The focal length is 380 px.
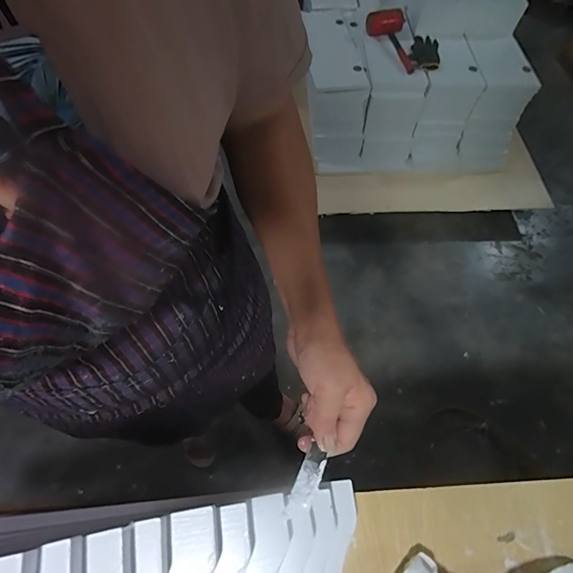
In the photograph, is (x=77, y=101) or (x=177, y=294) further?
(x=177, y=294)

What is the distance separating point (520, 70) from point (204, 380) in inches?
59.53

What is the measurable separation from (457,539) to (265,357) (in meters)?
0.462

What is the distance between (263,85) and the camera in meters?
0.298

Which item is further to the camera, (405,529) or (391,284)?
(391,284)

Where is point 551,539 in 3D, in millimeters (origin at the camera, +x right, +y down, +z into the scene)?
(237, 225, 340)

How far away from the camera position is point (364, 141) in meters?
1.505

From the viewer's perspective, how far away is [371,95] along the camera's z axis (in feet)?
4.573

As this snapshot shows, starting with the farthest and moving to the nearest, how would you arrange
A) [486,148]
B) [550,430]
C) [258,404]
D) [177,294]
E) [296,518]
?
[486,148], [550,430], [258,404], [177,294], [296,518]

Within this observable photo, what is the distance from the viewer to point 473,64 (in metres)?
1.382

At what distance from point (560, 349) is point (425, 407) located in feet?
1.840

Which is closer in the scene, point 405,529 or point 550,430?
point 405,529

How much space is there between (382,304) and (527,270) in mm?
586

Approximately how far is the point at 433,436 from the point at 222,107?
1.287 m

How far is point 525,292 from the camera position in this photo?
56.22 inches

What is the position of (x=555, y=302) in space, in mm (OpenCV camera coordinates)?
(990, 60, 1405)

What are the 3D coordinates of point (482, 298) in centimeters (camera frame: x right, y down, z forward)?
(74.6, 4.6, 145.1)

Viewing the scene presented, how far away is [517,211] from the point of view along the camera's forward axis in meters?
1.556

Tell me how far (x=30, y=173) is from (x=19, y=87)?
3.3 cm

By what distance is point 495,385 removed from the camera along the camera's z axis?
1.251 m

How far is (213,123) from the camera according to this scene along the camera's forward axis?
9.17 inches

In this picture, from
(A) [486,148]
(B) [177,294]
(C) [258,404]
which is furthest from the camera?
(A) [486,148]

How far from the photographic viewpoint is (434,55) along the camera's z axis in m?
1.415
